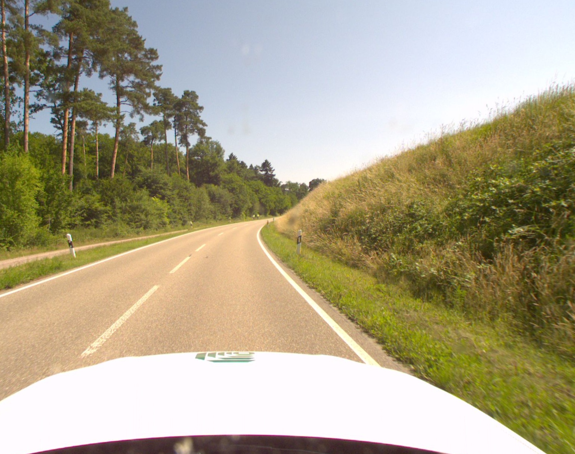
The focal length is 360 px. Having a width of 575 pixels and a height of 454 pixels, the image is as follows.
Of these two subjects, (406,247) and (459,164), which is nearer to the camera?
(406,247)

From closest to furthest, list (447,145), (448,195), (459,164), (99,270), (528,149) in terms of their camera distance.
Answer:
(99,270) → (528,149) → (448,195) → (459,164) → (447,145)

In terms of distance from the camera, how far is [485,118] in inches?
564

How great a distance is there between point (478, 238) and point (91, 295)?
7418mm

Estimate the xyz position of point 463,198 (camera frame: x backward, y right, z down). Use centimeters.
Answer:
(-893, 373, -64)

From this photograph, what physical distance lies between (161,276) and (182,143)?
216 feet

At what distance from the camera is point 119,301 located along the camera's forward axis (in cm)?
618

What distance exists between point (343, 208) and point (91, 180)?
64.1m

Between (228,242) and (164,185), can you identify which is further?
(164,185)

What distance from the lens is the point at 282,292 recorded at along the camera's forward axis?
23.8ft

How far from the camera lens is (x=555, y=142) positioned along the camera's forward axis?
29.8 feet

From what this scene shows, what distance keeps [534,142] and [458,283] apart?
5853 mm

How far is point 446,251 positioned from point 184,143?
6850 cm

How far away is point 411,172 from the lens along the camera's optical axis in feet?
52.5

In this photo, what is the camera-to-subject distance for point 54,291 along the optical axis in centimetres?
686

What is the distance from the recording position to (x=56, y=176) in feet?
89.7

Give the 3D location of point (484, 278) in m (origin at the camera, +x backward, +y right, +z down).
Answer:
(-6.49, 2.99, 0.78)

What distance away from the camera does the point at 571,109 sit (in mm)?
9606

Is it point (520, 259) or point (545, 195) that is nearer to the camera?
point (520, 259)

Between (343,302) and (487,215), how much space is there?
11.3ft

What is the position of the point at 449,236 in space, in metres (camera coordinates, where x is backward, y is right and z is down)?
(-8.55, 3.30, 0.19)

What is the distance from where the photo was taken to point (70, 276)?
869 centimetres

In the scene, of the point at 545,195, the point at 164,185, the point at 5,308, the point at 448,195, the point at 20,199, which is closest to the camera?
the point at 5,308
